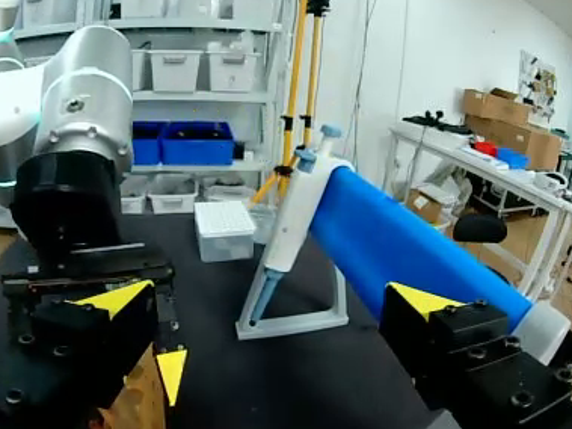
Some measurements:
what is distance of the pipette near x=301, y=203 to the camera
0.282 metres.
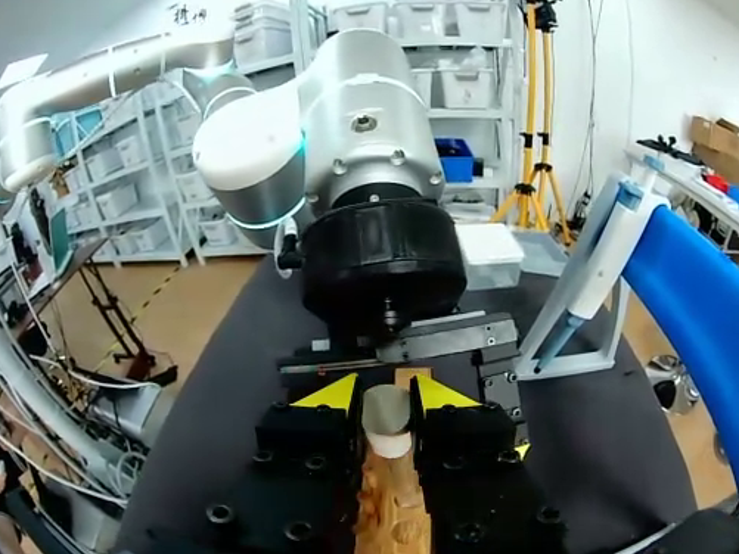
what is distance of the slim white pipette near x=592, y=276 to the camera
0.199 metres.
